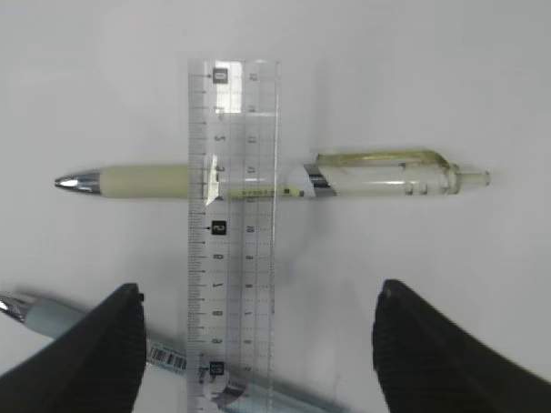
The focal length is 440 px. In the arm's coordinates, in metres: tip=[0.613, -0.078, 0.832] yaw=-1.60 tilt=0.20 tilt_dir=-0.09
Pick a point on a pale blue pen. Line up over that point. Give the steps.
Pale blue pen: pixel (269, 409)
Going straight down, the gripper lands at: (254, 253)
Error right in the image ≈ 0.006 m
Error up in the image ≈ -0.059 m
Image right, in the arm's axes = (cos(yaw), sin(yaw)) = (cos(-1.60), sin(-1.60)) = (-0.029, -1.000)
Image up, in the arm's axes = (-sin(yaw), cos(yaw)) = (1.000, -0.029)
Move = error right * image right + error up * image up = 0.006 * (-0.029, -1.000) + (-0.059) * (1.000, -0.029) = (-0.059, -0.004) m
Target = tip + move = (0.613, -0.078) + (-0.059, -0.004) = (0.554, -0.082) m
Length of the move = sqrt((-0.059)^2 + (-0.004)^2) = 0.059 m
Lined up to begin with (within 0.02 m)? 0.059 >= 0.02, so no
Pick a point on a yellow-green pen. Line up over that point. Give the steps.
Yellow-green pen: pixel (269, 179)
Going straight down, the gripper lands at: (254, 253)
Error right in the image ≈ 0.005 m
Error up in the image ≈ 0.025 m
Image right, in the arm's axes = (cos(yaw), sin(yaw)) = (cos(-1.60), sin(-1.60)) = (-0.029, -1.000)
Image up, in the arm's axes = (-sin(yaw), cos(yaw)) = (1.000, -0.029)
Move = error right * image right + error up * image up = 0.005 * (-0.029, -1.000) + 0.025 * (1.000, -0.029) = (0.025, -0.006) m
Target = tip + move = (0.613, -0.078) + (0.025, -0.006) = (0.638, -0.084) m
Length of the move = sqrt(0.025^2 + (-0.006)^2) = 0.026 m
Lined up to begin with (within 0.02 m)? 0.026 >= 0.02, so no
